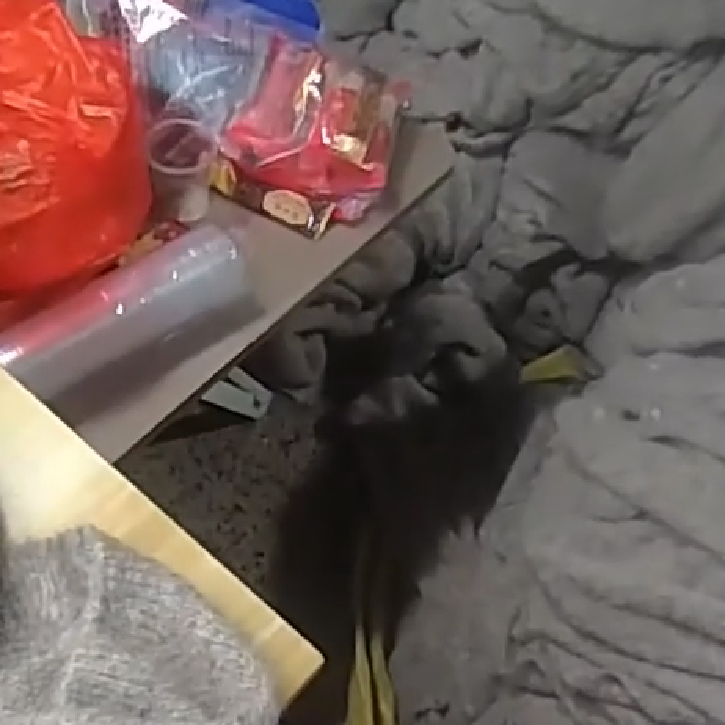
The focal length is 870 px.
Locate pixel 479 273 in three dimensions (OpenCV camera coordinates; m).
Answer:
(0.170, -0.127, 1.350)

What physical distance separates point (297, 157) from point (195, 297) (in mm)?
190

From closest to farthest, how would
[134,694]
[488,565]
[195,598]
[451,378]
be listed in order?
[134,694] → [195,598] → [488,565] → [451,378]

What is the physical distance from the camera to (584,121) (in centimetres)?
128.0

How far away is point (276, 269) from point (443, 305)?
48.9 centimetres

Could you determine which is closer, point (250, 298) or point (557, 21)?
point (250, 298)

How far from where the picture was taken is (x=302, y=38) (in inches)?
36.57

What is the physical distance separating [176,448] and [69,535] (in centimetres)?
86.8

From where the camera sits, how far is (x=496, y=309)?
52.11 inches

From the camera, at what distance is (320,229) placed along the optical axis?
0.87 meters

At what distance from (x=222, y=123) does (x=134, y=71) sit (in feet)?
0.31

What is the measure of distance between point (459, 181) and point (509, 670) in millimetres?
739

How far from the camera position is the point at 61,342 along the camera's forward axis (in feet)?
2.28

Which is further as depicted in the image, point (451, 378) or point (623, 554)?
point (451, 378)

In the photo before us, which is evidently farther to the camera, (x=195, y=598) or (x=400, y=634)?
(x=400, y=634)

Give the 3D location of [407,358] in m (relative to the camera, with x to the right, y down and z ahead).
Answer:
(0.063, -0.002, 1.311)

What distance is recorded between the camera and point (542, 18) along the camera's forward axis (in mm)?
1304

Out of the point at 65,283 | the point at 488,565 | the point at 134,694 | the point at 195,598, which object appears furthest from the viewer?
the point at 488,565

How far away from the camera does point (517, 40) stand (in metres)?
1.33

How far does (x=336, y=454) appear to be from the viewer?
129.2 cm

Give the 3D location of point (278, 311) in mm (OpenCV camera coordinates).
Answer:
(-78, -45, 807)

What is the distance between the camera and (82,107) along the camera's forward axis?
72.1 cm

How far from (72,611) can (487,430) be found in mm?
860
